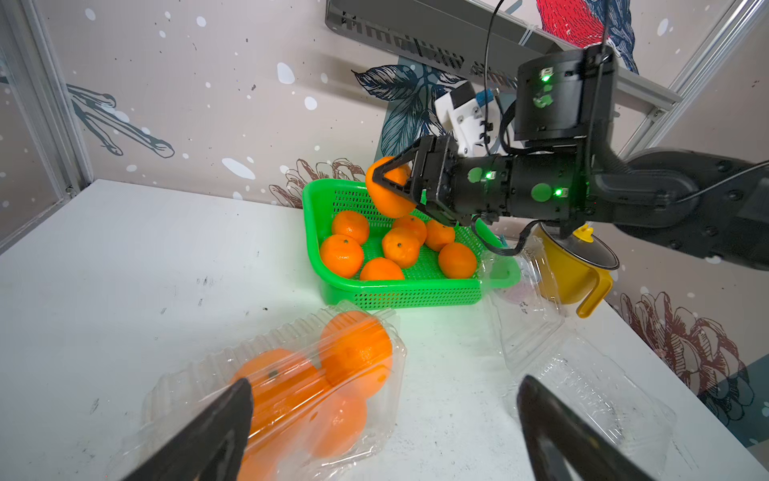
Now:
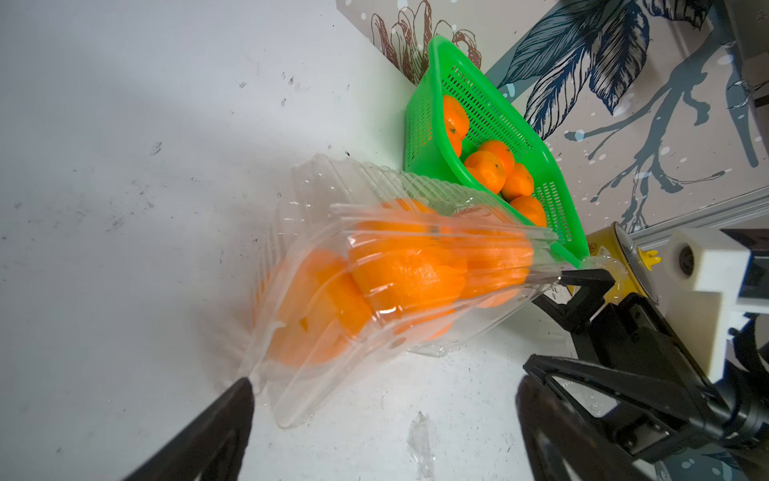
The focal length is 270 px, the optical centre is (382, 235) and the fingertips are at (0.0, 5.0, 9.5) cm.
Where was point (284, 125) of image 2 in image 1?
[204, 320]
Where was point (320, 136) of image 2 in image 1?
[238, 309]
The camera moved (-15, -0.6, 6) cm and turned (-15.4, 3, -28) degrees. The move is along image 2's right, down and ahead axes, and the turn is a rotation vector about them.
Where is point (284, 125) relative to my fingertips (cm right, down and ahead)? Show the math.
Same point in image 1: (204, 320)
Lens distortion: small
Corrected for the turn = (204, 320) rotated by (15.4, -3, 28) degrees = (182, 151)
Disparity in x = 182 - 284 = -102 px
Pixels from centre = 182 - 382 = -200 px
Depth = (focal length * move right - pixels from centre * move ahead) / disparity = (270 * (-15) - (-200) * 6) / (-102) = (-4050 - (-1200)) / (-102) = -2850 / (-102) = 27.9 cm
Right of the camera ≈ -10.1 cm
Down from the camera ≈ -10.6 cm
From the fingertips = (right, down, depth) - fingertips = (-10.1, -10.6, 27.9) - (0.0, 5.0, 9.5) = (-10.1, -15.6, 18.4) cm
Would closing now pinch that exact spot? no
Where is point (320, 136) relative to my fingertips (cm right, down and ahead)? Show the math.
Same point in image 1: (238, 309)
Lens distortion: small
Corrected for the turn = (238, 309) rotated by (15.4, -3, 28) degrees = (219, 157)
Disparity in x = 219 - 320 = -101 px
Pixels from centre = 219 - 382 = -163 px
Depth = (focal length * move right - pixels from centre * move ahead) / disparity = (270 * (-15) - (-163) * 6) / (-101) = (-4050 - (-978)) / (-101) = -3072 / (-101) = 30.4 cm
Right of the camera ≈ -7.0 cm
Down from the camera ≈ -10.4 cm
From the fingertips = (right, down, depth) - fingertips = (-7.0, -10.4, 30.4) - (0.0, 5.0, 9.5) = (-7.0, -15.4, 20.9) cm
Would closing now pinch that exact spot? no
